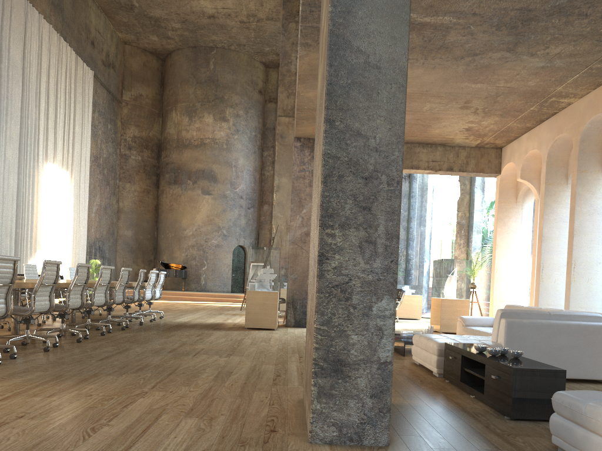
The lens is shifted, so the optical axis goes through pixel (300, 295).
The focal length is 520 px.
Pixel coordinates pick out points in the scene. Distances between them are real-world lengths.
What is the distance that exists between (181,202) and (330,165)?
22161mm

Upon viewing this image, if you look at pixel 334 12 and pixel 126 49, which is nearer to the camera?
pixel 334 12

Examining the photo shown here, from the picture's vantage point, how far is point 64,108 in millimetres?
17540

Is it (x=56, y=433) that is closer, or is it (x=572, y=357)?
(x=56, y=433)

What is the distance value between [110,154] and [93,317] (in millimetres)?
14311

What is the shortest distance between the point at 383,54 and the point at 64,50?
59.3 feet

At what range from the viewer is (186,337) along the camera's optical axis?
773 cm

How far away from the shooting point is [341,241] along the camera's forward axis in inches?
111

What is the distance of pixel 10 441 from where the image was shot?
2.66 metres

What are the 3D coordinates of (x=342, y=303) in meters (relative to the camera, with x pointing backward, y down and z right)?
(-2.84, 0.04, 0.23)

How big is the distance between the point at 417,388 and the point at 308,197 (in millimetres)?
6600

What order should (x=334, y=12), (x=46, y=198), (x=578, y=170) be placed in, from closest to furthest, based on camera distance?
(x=334, y=12), (x=578, y=170), (x=46, y=198)

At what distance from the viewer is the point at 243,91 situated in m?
24.2

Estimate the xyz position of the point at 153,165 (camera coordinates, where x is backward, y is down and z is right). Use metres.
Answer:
(-25.02, -6.27, -7.16)

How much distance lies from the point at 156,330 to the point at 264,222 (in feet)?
57.9

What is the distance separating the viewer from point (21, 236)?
15.0m

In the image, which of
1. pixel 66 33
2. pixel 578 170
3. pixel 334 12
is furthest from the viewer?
pixel 66 33

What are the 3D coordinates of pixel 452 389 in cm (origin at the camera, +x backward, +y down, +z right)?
(-464, 84, 136)

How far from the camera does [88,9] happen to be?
19.5m

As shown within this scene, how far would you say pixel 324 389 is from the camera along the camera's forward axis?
9.34 feet

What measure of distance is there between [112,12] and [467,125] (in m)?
17.9

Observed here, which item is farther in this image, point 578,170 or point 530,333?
point 578,170

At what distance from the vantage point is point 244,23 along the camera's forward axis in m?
21.3
